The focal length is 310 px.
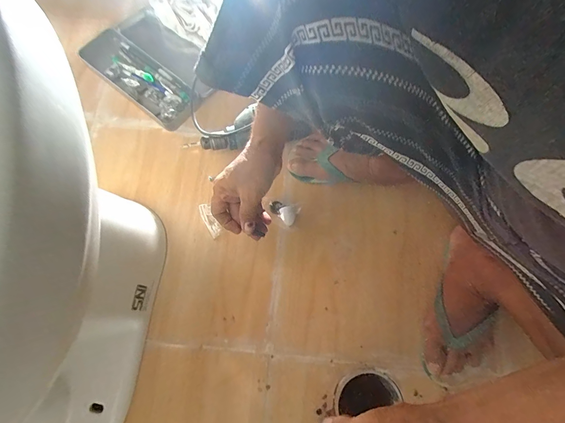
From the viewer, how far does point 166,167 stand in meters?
0.622

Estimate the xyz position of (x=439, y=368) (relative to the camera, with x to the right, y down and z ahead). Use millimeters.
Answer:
(255, 254, 508)

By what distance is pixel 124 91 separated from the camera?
629 mm

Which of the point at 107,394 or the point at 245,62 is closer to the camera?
the point at 245,62

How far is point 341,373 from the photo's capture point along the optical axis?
0.527 meters

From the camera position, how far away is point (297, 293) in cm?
56.2

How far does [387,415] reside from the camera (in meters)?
0.391

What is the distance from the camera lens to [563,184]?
0.189 metres

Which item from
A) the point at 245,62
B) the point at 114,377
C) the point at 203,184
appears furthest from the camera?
the point at 203,184

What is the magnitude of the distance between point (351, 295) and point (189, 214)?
1.103 ft

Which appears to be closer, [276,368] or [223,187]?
[223,187]

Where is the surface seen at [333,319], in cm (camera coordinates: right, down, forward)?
(9.0, 19.1, 55.3)

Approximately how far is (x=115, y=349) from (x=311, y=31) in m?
0.523

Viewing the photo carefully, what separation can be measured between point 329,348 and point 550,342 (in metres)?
0.302

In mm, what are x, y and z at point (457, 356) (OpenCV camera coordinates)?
(287, 238, 514)

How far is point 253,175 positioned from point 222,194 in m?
0.059

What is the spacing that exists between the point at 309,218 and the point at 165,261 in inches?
10.65

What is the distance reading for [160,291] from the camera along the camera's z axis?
0.543 m

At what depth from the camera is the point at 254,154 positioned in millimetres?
430

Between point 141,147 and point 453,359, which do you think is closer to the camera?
point 453,359

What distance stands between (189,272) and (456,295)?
0.447 metres

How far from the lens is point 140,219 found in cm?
54.4

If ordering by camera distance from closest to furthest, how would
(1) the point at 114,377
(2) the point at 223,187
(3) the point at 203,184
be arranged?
(2) the point at 223,187, (1) the point at 114,377, (3) the point at 203,184
